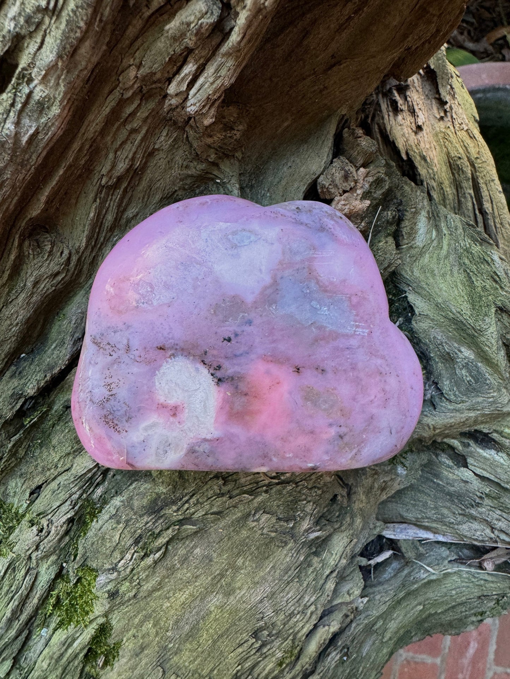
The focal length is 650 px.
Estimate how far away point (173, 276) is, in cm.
22.6
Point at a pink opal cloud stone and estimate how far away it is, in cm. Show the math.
Location: (243, 345)
Opposite edges: (85, 339), (412, 350)
Size in the image = sqrt((412 - 85)**2 + (350 - 339)**2) = 327 px
Real size ~ 11.5 cm
Distance = focal length * real size / size in the image = 650 * 11.5 / 327 = 22.9 cm
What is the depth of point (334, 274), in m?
0.233
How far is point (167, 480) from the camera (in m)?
0.251
